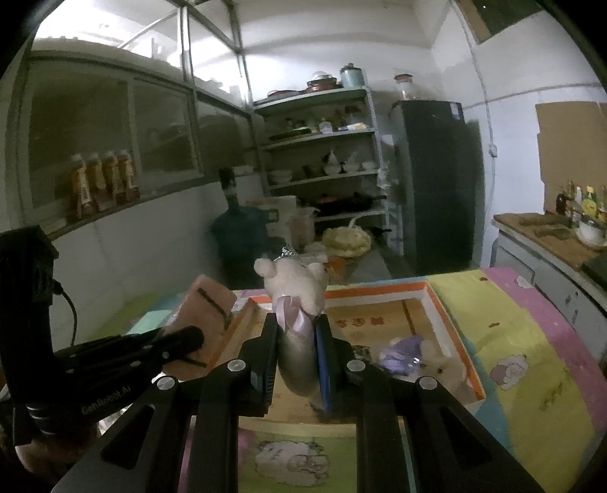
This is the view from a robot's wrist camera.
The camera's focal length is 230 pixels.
How do the lilac ribbon at 293,320 and the small cream plush at 442,366 compare, which is closer to the camera?
lilac ribbon
Quick one: depth of the spot at 210,336, in mm? Just the number.
174
I want the depth gap: how far behind the spot at 419,229 is the spot at 305,165, in mm? Just the number.
268
